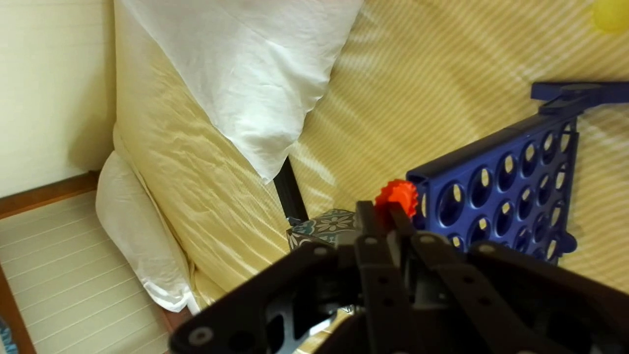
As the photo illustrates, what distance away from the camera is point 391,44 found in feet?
1.44

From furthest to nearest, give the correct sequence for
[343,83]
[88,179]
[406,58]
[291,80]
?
[88,179] → [343,83] → [291,80] → [406,58]

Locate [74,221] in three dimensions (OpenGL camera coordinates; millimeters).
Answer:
(-1054, -183, -1574)

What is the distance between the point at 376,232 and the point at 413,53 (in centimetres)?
34.7

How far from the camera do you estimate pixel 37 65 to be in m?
1.13

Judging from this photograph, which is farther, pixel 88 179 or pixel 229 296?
pixel 88 179

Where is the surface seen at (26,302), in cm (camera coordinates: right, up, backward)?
(-112.7, -47.8, -140.2)

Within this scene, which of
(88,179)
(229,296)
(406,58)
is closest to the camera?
(229,296)

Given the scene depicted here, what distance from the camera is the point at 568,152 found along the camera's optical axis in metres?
0.30

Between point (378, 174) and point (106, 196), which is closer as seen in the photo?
point (378, 174)

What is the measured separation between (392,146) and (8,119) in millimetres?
1364

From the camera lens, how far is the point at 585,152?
33.2 centimetres

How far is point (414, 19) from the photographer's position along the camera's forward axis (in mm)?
408

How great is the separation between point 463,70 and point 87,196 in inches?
68.36

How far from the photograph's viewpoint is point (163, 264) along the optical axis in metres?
1.37

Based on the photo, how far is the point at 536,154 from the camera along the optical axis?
0.27m

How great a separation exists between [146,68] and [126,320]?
106.8cm

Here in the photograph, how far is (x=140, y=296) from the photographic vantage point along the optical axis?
1.57 m

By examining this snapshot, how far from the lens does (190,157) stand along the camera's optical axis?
105.4 cm

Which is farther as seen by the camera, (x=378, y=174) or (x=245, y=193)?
(x=245, y=193)

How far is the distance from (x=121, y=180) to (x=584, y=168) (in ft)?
4.93

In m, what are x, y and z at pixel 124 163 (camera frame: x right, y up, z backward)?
(-0.781, 0.063, -1.466)

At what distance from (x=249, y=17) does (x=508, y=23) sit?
265mm
